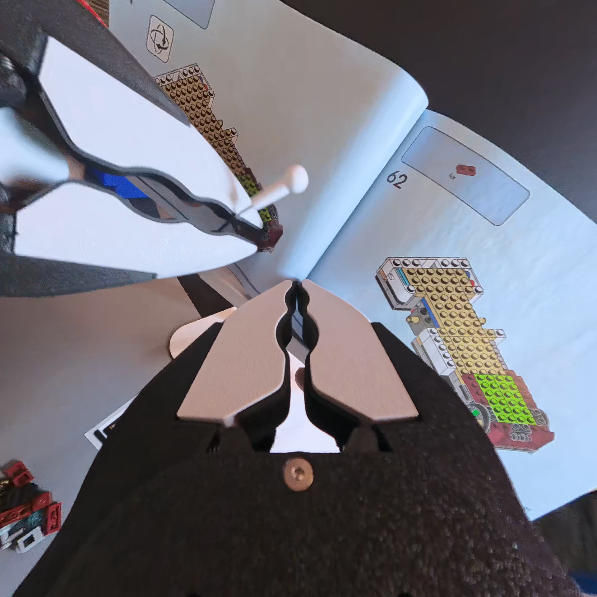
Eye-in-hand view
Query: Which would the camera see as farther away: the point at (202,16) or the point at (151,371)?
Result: The point at (151,371) is the farther one.
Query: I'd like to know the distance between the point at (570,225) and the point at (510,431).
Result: They're about 9.9 cm apart.
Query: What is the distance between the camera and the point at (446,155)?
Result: The camera is 11.6 cm from the point at (446,155).
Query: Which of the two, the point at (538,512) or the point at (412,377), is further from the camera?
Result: The point at (538,512) is the farther one.
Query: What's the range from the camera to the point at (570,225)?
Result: About 10.5 cm from the camera.
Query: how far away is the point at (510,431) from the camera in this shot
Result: It's 12.6 cm away.
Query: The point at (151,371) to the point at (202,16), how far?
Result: That's roughly 27.9 cm.
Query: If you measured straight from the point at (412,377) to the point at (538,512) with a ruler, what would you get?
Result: Looks like 13.5 cm.
